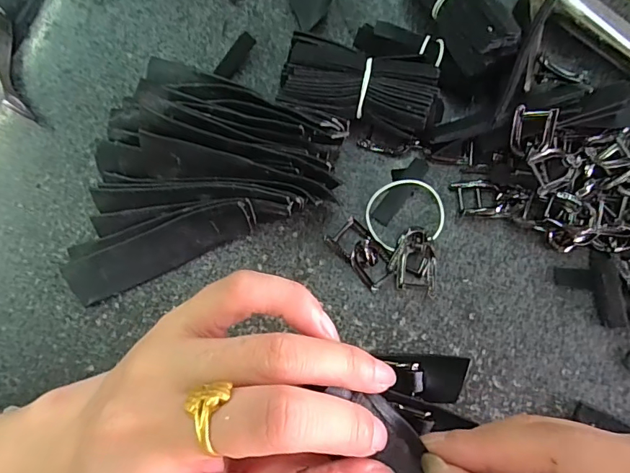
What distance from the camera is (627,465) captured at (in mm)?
138

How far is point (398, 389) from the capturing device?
0.259m

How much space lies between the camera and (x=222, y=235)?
0.274 m

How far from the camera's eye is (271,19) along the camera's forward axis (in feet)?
0.996

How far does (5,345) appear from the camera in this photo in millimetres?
271

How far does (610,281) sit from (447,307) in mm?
95

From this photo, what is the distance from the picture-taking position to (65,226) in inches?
11.18

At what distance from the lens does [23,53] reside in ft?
0.996

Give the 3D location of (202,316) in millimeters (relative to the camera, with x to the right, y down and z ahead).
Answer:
(-37, 26, 147)

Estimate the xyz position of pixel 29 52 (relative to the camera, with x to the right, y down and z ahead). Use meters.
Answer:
(-0.192, -0.124, 0.303)

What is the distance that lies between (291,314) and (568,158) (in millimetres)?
205

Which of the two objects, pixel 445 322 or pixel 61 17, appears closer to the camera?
pixel 445 322

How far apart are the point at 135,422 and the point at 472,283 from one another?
0.687 ft

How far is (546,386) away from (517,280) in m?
0.063

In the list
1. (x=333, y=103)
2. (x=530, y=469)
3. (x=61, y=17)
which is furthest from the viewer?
(x=61, y=17)

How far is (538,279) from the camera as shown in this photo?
0.895 feet

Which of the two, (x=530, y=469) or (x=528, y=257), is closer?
(x=530, y=469)

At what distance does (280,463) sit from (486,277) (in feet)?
0.577

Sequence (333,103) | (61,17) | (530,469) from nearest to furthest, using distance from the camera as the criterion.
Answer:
(530,469) → (333,103) → (61,17)

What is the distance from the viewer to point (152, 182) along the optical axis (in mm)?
265

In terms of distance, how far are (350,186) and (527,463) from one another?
17.9 cm

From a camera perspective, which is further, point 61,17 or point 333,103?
point 61,17

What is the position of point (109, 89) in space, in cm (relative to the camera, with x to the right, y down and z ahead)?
(-13.5, -9.7, 29.7)
